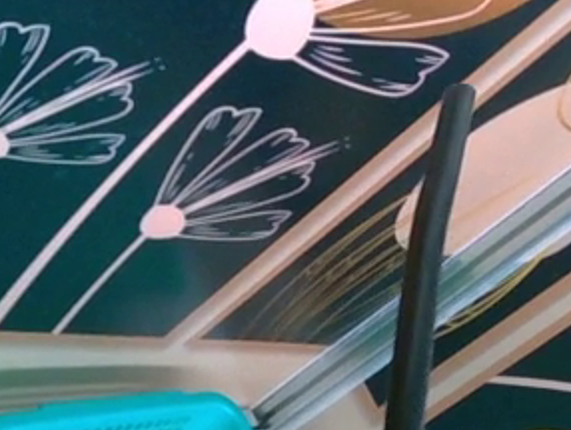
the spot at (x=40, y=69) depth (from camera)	0.38 metres
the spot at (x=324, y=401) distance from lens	0.89 metres
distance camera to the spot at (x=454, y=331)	0.83 metres
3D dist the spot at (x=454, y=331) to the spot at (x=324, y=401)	0.18 metres
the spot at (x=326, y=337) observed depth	0.84 metres
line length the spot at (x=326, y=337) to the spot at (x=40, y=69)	0.52 metres
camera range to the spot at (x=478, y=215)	0.74 metres
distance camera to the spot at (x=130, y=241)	0.53 metres
